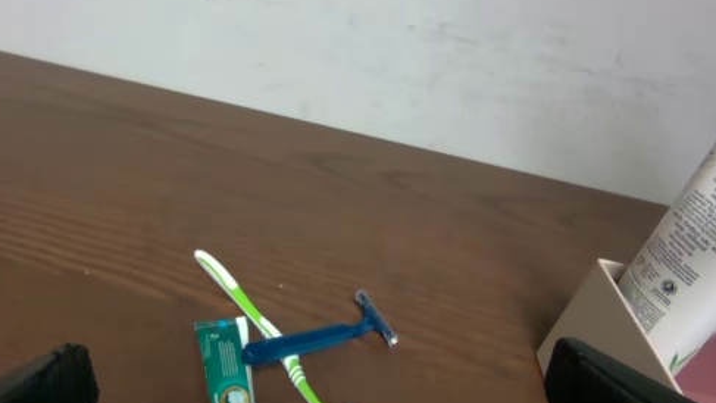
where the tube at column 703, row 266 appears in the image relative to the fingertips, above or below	above
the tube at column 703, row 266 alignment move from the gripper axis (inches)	right: 8, then down: 3
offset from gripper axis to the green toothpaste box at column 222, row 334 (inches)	left: 2, then down: 5
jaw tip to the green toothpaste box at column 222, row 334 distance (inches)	8
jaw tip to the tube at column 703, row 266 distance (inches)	10
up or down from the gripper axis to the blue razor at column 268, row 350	down
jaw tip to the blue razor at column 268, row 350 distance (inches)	8
